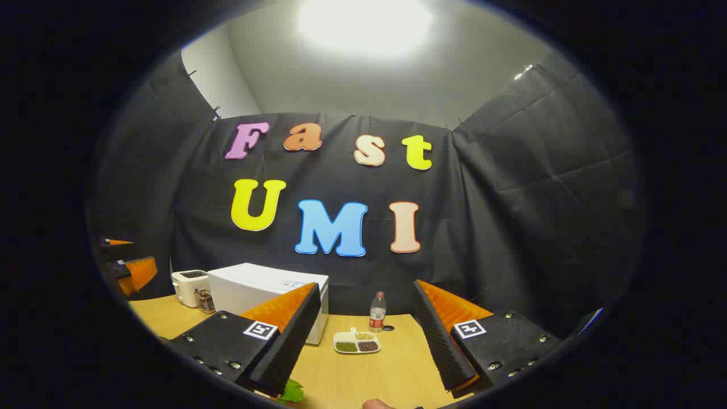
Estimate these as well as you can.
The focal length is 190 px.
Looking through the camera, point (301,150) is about 948 millimeters away.
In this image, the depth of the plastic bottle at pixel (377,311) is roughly 598 millimeters.
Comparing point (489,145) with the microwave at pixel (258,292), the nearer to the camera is the microwave at pixel (258,292).
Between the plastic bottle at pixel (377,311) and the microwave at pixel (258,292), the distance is 441 millimeters.
